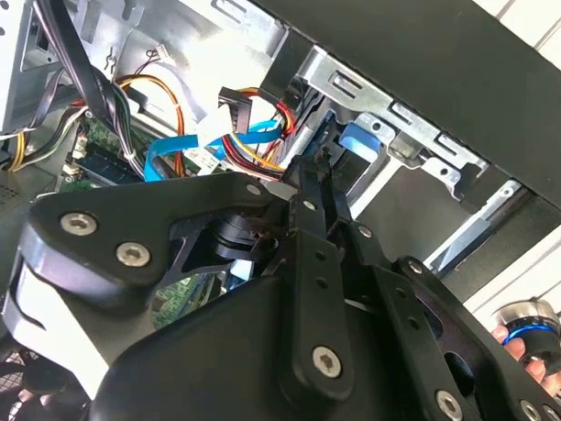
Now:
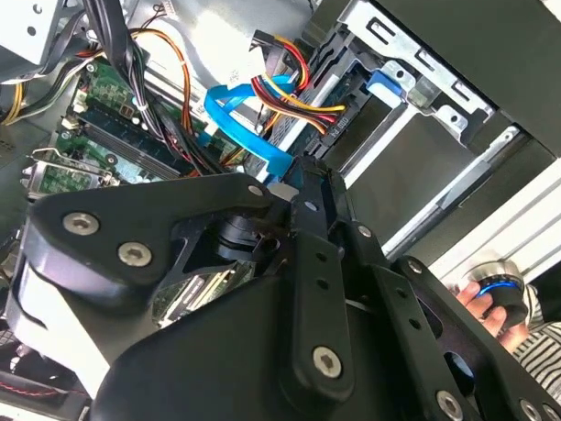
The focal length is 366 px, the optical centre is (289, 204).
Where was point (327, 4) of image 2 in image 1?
[283, 59]
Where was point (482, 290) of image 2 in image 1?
[512, 333]
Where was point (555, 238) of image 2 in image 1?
out of view
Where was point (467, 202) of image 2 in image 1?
[466, 263]
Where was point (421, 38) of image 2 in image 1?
[389, 92]
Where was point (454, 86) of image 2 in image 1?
[437, 140]
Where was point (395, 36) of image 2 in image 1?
[362, 89]
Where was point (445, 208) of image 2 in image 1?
[444, 267]
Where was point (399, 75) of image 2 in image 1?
[375, 128]
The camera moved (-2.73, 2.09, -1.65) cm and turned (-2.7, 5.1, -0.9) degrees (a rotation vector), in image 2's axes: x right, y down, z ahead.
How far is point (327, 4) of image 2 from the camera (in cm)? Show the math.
Same point in image 1: (283, 59)
Lens distortion: small
Without the rotation = (283, 59) rotated by (2.7, -5.1, 0.9) degrees = (252, 37)
Shift in x = 252 - 327 = -75 px
Pixels from centre = 252 - 289 = -37 px
Depth = (focal length * move right - pixels from centre * move ahead) / shift = (366 * (-2.73) - (-37) * (-1.65)) / (-75) = (-999.18 - 61.05) / (-75) = -1060.23 / (-75) = 14.1 cm
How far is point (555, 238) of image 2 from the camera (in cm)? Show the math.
Same point in image 1: out of view, so can't triangulate
Depth ~ 41.5 cm
